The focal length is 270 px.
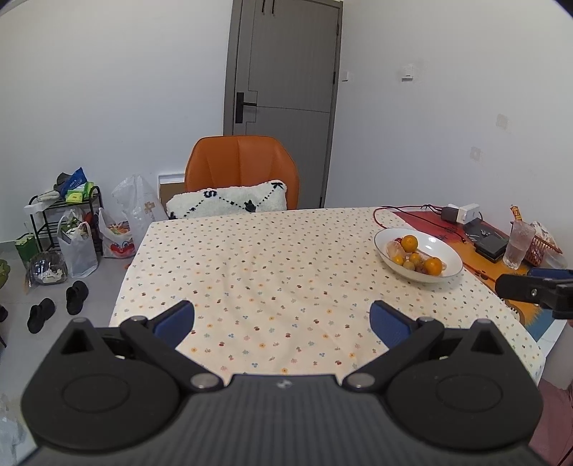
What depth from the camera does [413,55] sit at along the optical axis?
1077 mm

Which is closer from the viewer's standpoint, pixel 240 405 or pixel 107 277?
pixel 240 405

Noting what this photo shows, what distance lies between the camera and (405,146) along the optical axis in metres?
1.32

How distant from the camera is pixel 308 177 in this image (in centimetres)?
222.9

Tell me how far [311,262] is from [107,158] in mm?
1889

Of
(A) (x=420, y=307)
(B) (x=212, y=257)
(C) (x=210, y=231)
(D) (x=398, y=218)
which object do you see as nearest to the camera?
(A) (x=420, y=307)

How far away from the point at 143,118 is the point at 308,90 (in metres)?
1.28

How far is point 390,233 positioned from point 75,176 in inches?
81.58

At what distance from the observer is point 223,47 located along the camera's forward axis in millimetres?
1533

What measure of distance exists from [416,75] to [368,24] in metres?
0.67

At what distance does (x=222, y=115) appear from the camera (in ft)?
5.85

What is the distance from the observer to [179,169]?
1.87m

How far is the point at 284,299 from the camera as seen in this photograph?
41.5 centimetres

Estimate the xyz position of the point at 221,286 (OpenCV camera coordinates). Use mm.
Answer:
(-102, 77, 431)

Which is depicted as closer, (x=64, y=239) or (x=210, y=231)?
(x=210, y=231)

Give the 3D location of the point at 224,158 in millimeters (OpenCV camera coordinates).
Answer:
(-247, -338, 1059)

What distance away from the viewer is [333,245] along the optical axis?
0.59 m

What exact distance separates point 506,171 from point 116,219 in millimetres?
2469

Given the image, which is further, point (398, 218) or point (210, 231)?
point (398, 218)

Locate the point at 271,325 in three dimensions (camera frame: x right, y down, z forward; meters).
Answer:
(-0.016, 0.120, 0.361)

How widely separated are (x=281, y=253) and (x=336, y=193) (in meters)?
1.71

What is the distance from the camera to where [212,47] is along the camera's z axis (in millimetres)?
1508

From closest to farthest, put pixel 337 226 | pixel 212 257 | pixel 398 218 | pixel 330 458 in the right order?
1. pixel 330 458
2. pixel 212 257
3. pixel 337 226
4. pixel 398 218
